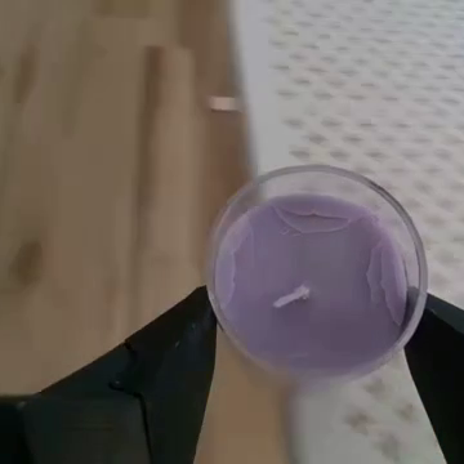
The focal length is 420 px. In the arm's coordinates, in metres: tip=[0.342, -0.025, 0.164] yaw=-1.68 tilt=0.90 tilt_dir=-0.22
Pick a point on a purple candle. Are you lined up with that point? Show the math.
Purple candle: pixel (316, 286)
Where the gripper would land if lowered straight down: (316, 303)
Gap right in the picture: about -0.003 m
Gap up in the picture: about 0.000 m
Picture right, in the arm's axes = (cos(yaw), sin(yaw)) = (cos(-1.68), sin(-1.68)) = (-0.109, -0.994)
Picture up, in the arm's axes = (-sin(yaw), cos(yaw)) = (0.994, -0.109)
Move = gap right * picture right + gap up * picture up = -0.003 * (-0.109, -0.994) + 0.000 * (0.994, -0.109) = (0.000, 0.003) m
Goal = tip + move = (0.342, -0.025) + (0.000, 0.003) = (0.342, -0.022) m
Length of the move = sqrt(0.000^2 + 0.003^2) = 0.003 m
Lined up (within 0.02 m)? 0.003 < 0.02, so yes
